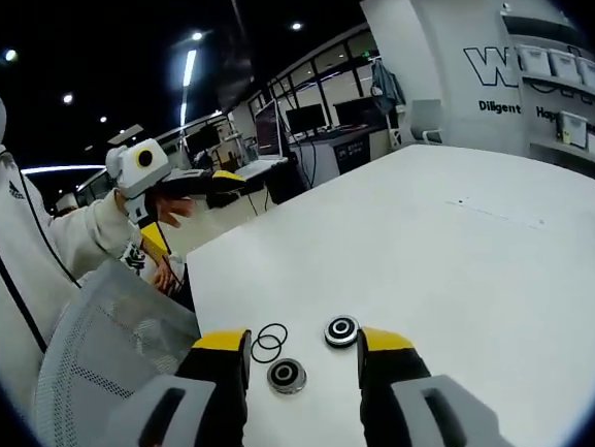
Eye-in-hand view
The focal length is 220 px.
**Along the viewing direction, how far away is the spot at <288, 293>? No need to be exact.**
13 inches

**Along the viewing direction, how far away is the spot at <312, 374>? No need to be exact.**
8 inches

**Along the viewing direction, how far away is the spot at <322, 141>? No need to be exact.**
83 inches

**Along the viewing direction, how far away is the spot at <457, 106>? No need to be exact.**
60 inches

**Along the viewing direction, how far away is the spot at <276, 150>? No need to be exact.**
33 inches

**Along the viewing direction, how far away is the spot at <305, 311>? No need to be exact.**
12 inches

**Where along the depth axis is the spot at <438, 67>, counting from the camera? No need to be exact.**
58 inches

**Quick check: how far is the spot at <288, 293> from the spot at <322, 141>? No need to be exact.**
80 inches

